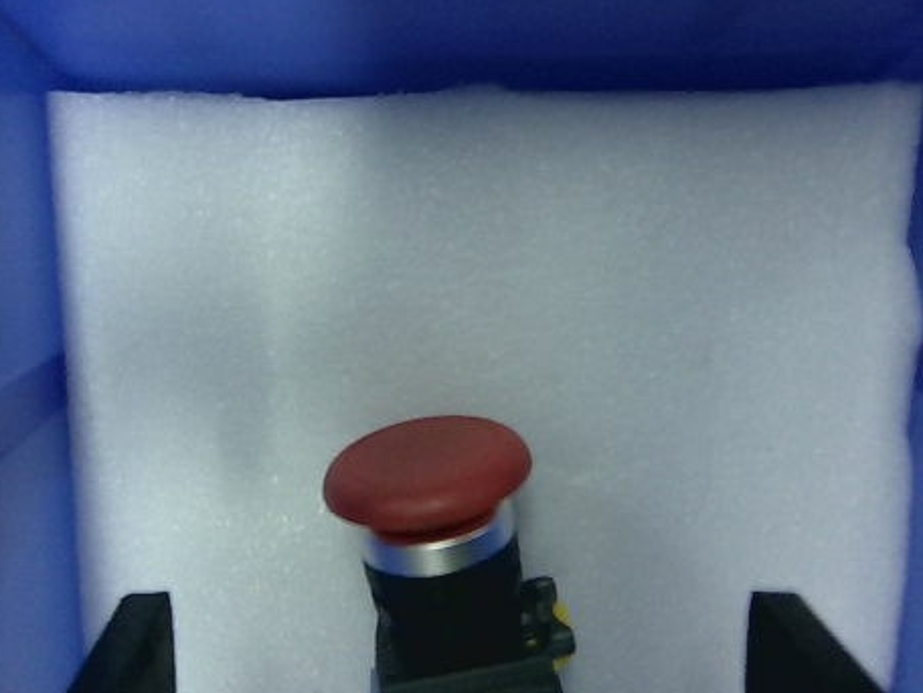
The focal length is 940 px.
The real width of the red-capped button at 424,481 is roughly 3.7 cm.
